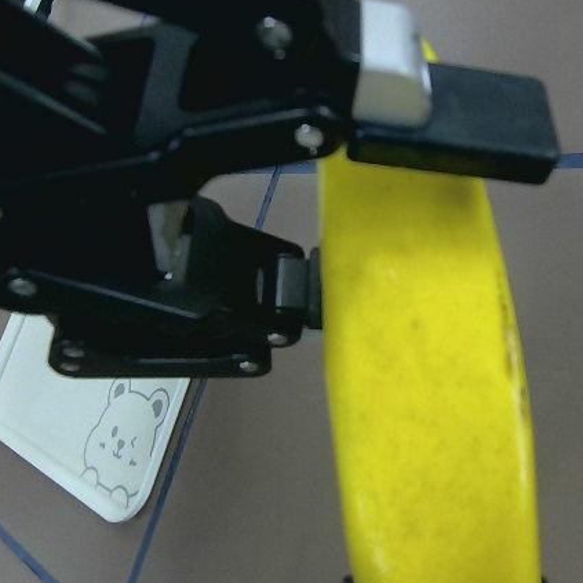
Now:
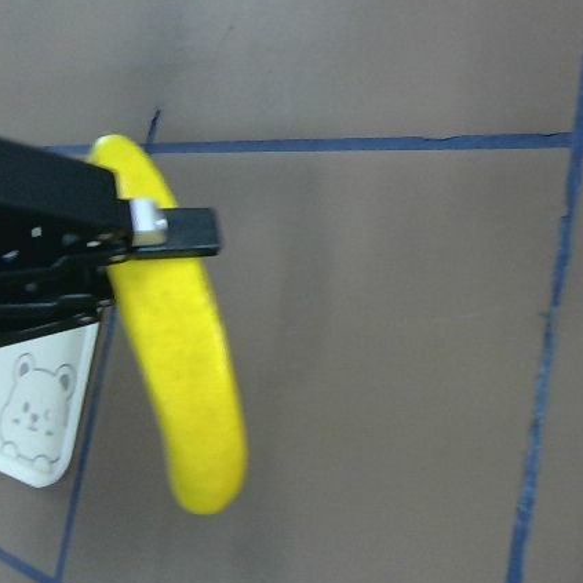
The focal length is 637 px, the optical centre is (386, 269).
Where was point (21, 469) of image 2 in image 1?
[98, 499]
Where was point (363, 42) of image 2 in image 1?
[532, 51]
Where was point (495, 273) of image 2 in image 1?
out of view
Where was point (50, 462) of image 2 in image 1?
[128, 495]
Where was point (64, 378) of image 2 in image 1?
[157, 403]
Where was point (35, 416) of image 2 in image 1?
[121, 442]
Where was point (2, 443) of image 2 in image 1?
[84, 467]
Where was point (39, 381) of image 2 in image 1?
[132, 404]
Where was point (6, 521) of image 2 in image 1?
[72, 556]
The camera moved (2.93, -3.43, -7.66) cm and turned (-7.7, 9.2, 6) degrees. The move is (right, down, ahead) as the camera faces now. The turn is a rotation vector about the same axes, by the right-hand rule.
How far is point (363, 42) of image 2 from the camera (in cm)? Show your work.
Match in image 1: (532, 51)
Lens distortion: small
With the camera's turn undone = (532, 51) rotated by (7.7, -9.2, -6) degrees = (404, -53)
Shift in y = -53 - 42 = -95 px
Pixels from centre = -53 - 269 = -322 px
Depth = (focal length × move down - pixels from centre × move ahead) / shift = (637 × (-3.43) - (-322) × (-7.66)) / (-95) = (-2184.91 - 2466.52) / (-95) = -4651.43 / (-95) = 49.0 cm
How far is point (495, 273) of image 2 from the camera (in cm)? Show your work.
Match in image 1: out of view, so can't triangulate
Depth by eye ≈ 40.7 cm
